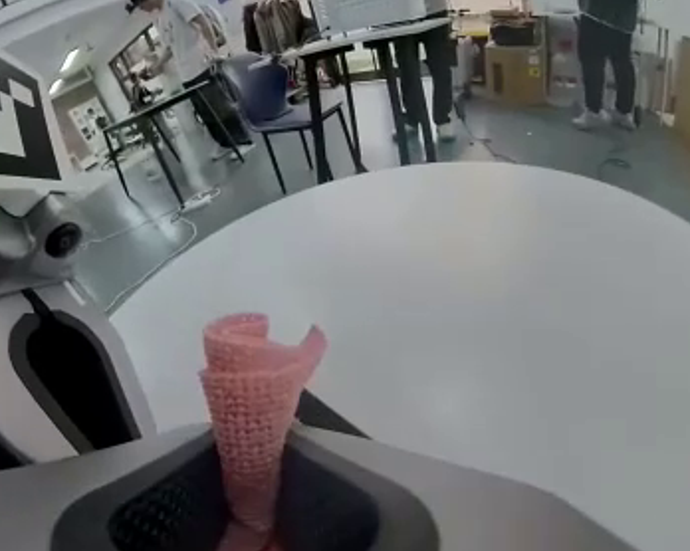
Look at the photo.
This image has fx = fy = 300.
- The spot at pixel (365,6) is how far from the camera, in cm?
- 104.8 cm
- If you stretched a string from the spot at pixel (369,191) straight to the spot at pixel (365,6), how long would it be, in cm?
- 131.8 cm
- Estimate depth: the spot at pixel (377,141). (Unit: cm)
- 216.3 cm
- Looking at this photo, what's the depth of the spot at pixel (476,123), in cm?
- 213.4 cm
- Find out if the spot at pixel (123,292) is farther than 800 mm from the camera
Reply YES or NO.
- YES
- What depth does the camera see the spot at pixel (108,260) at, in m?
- 1.667 m
